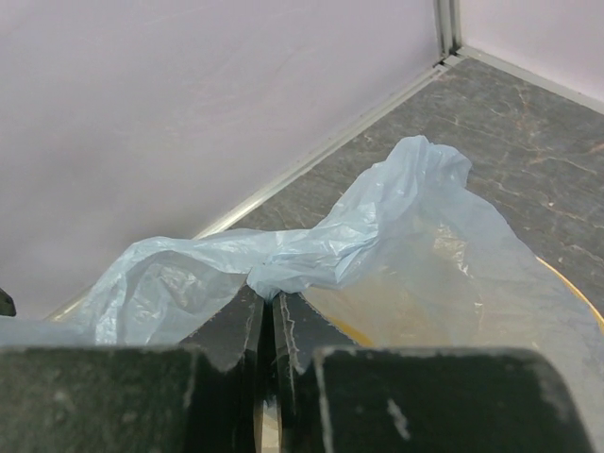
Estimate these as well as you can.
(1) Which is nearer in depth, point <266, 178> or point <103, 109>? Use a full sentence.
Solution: Of point <266, 178> and point <103, 109>, the one in front from the camera's view is point <103, 109>.
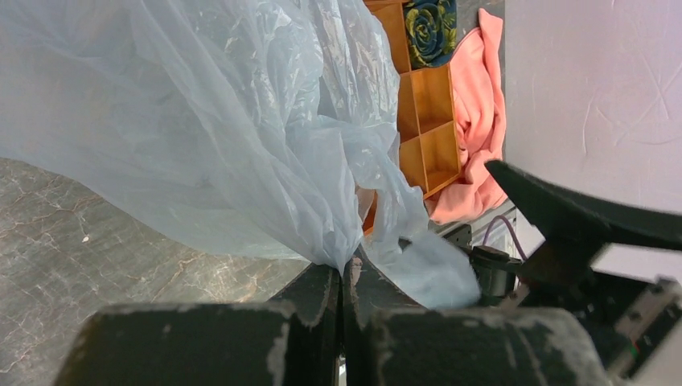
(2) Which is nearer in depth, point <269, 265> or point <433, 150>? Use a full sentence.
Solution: Of point <269, 265> and point <433, 150>, the one in front from the camera's view is point <269, 265>.
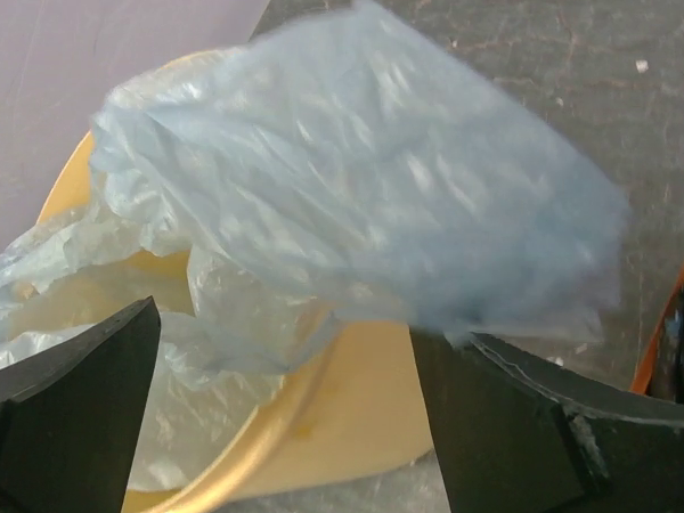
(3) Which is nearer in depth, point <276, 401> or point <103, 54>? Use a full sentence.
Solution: Of point <276, 401> and point <103, 54>, the one in front from the camera's view is point <276, 401>.
